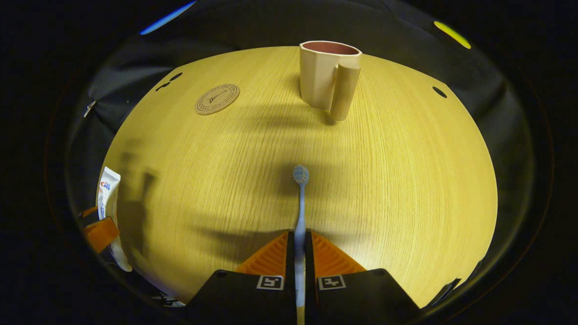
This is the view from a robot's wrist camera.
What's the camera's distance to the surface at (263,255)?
3.7 inches
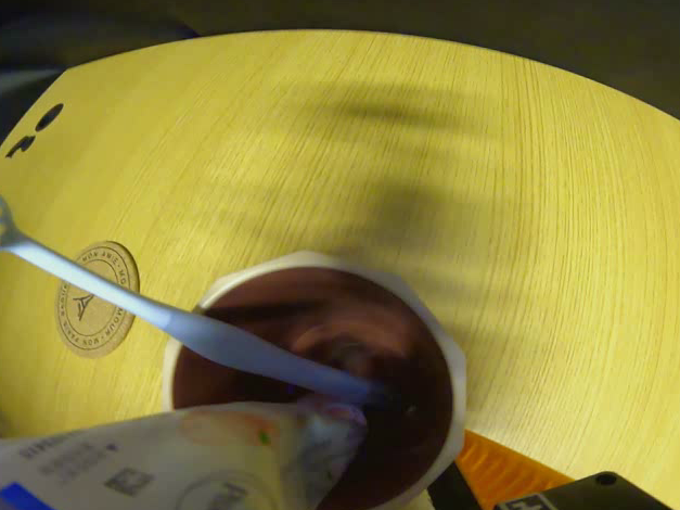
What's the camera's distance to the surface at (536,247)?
6.6 inches
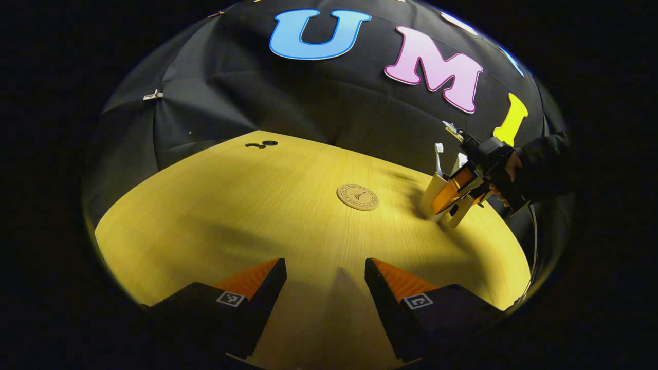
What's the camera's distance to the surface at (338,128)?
20.6 inches
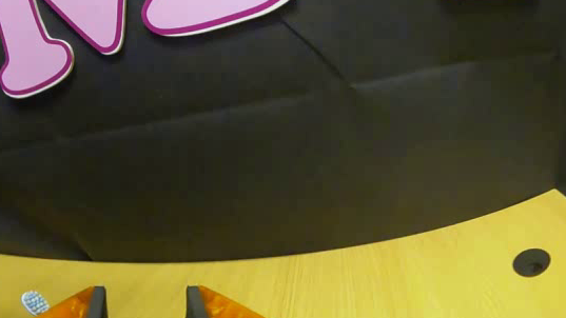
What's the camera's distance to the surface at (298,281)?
14.9 inches
